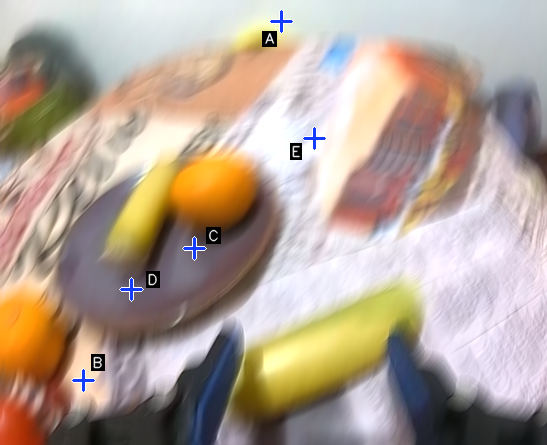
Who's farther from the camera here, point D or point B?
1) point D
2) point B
1

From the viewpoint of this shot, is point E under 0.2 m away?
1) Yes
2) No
2

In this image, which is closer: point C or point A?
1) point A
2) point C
2

